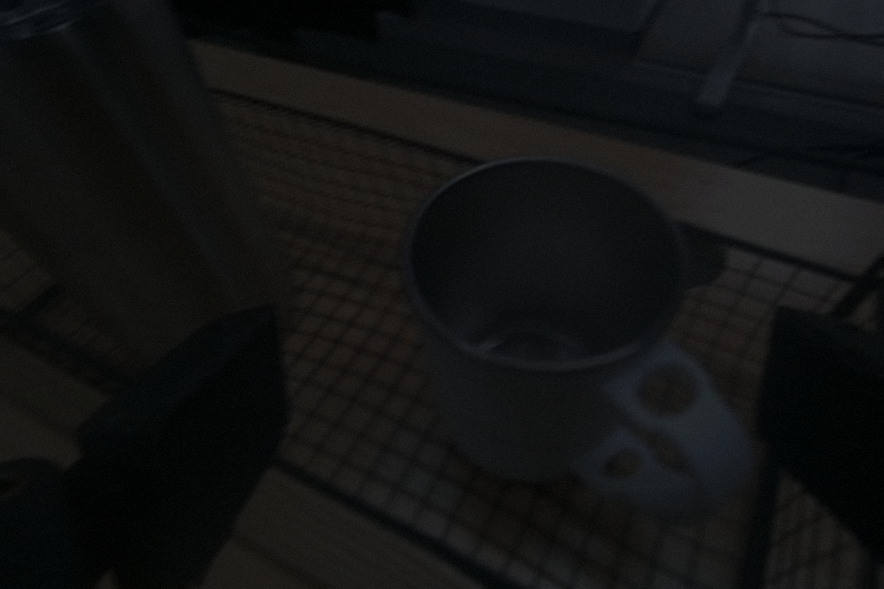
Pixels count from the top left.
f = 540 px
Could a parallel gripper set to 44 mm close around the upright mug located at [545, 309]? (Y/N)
N
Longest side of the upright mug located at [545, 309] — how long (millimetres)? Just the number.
125
